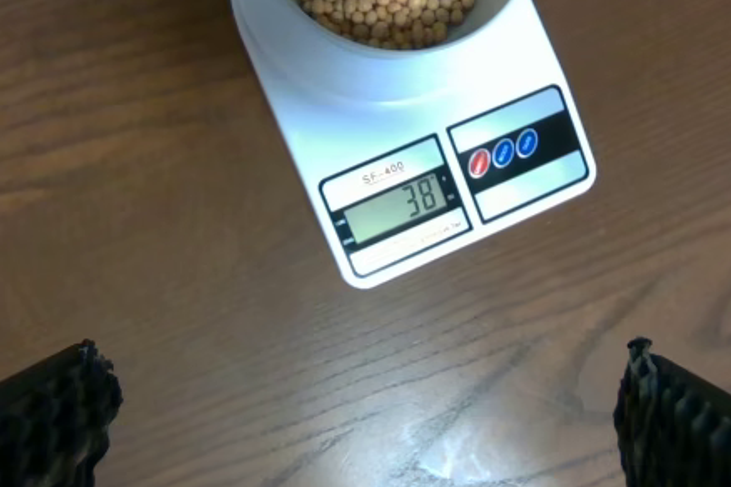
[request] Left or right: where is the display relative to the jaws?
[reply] Right
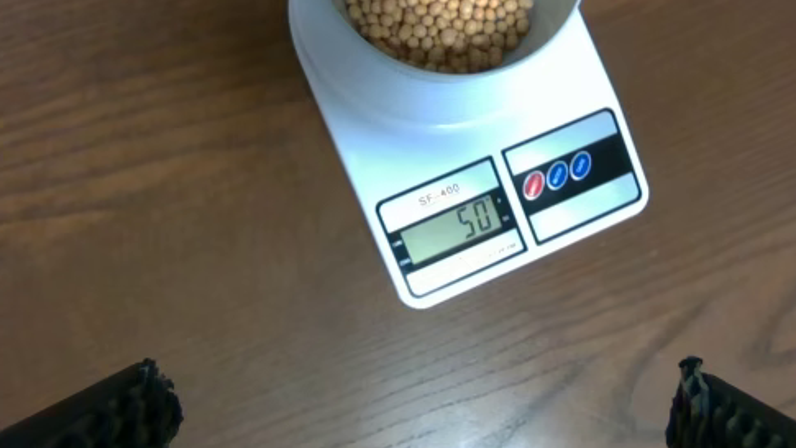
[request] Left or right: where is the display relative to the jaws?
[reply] Right
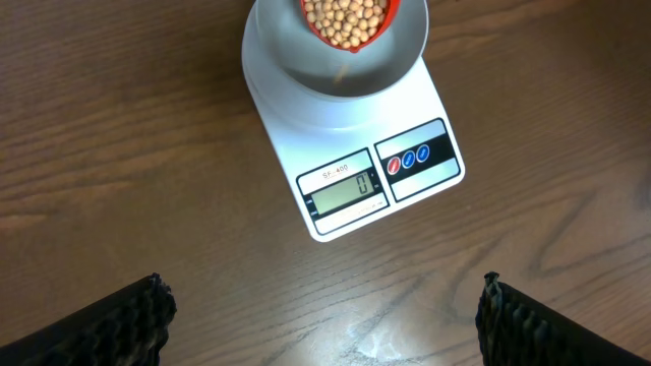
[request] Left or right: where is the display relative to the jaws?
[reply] Right
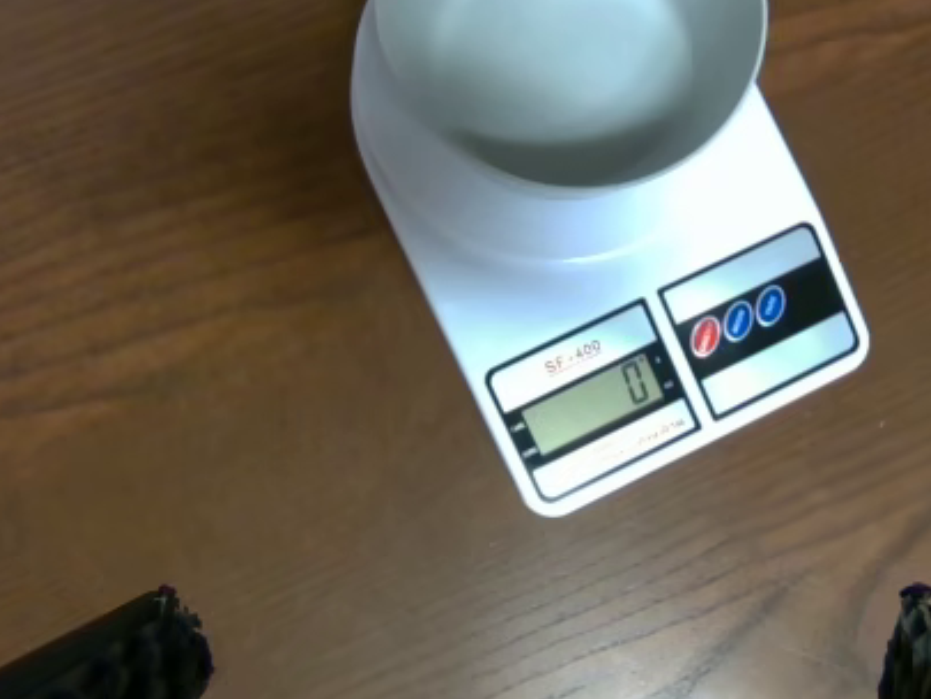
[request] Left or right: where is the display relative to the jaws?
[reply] Right
